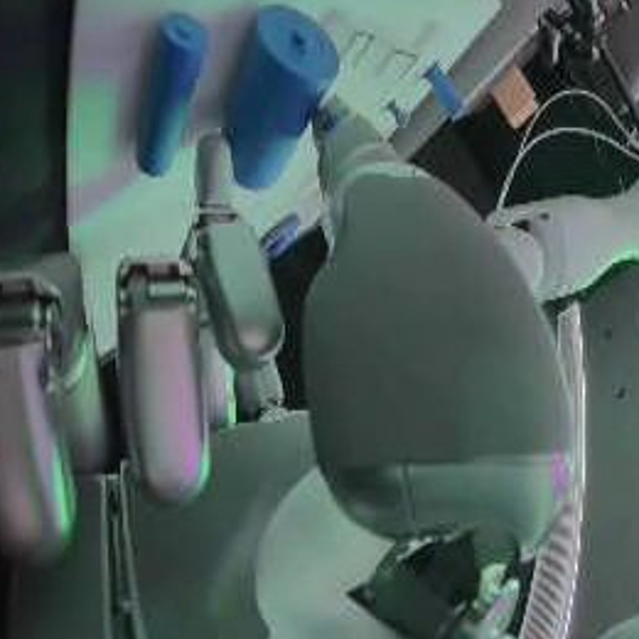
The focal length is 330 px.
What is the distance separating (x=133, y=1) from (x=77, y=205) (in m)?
0.077

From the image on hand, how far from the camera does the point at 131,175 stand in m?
0.122

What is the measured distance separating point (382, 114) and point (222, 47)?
0.705 ft

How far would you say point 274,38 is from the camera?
93mm

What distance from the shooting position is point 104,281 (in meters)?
0.181

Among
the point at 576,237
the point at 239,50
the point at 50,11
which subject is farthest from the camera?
the point at 576,237

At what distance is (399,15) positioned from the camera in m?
0.158

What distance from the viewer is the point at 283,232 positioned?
0.371m

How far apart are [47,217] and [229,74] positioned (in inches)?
3.61

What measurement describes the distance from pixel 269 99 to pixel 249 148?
0.022m

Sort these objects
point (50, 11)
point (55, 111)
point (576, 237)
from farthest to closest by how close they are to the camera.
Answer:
point (576, 237) > point (55, 111) > point (50, 11)

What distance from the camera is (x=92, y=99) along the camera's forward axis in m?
0.076

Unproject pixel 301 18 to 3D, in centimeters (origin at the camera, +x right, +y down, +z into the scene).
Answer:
(-0.6, -8.8, 10.1)

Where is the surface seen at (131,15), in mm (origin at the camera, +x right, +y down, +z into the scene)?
(-51, -64, 64)

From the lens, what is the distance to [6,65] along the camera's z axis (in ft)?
0.161

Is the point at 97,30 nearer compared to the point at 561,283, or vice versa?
the point at 97,30

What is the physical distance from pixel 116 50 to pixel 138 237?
0.371 feet

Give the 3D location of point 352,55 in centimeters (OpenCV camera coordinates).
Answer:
(1.8, -9.9, 13.5)

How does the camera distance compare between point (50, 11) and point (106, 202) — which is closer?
point (50, 11)

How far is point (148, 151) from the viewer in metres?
0.095

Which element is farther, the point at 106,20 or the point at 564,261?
the point at 564,261

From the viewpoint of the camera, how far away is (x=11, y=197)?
3.28 inches

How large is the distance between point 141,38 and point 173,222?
12.1 centimetres
